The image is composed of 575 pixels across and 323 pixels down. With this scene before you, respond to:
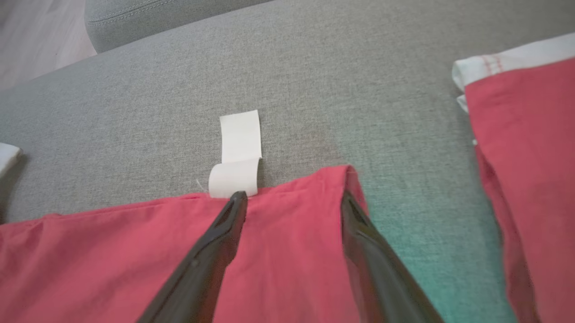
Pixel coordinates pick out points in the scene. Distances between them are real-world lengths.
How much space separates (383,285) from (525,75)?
116 millimetres

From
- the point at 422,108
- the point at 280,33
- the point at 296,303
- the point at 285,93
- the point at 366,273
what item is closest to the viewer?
the point at 366,273

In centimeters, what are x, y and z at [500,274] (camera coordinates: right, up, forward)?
(9.4, -4.2, 9.3)

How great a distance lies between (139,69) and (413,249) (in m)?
0.248

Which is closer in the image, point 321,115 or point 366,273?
point 366,273

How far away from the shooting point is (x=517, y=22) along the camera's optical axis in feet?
0.446

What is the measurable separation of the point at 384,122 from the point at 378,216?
54 mm

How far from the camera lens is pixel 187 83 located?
169 millimetres

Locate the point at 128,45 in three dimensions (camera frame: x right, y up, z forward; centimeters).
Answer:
(-17.1, 14.4, 23.1)

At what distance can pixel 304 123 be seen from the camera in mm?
134

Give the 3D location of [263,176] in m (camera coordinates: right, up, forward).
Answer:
(-0.014, 0.002, 0.127)

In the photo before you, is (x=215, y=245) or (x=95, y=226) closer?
(x=215, y=245)

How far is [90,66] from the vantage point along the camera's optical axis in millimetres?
220

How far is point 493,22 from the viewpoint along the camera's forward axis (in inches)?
5.44

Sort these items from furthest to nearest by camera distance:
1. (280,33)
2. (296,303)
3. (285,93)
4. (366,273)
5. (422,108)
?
(280,33), (285,93), (422,108), (296,303), (366,273)

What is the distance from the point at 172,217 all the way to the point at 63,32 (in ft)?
5.200

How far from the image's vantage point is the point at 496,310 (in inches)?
3.53

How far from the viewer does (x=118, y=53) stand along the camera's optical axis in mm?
220

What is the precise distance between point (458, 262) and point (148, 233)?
154 mm

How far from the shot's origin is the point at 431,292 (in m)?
0.096

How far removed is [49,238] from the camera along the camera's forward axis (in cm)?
12.1

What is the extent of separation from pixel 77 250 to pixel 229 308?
0.315ft

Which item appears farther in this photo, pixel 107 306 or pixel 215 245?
pixel 107 306
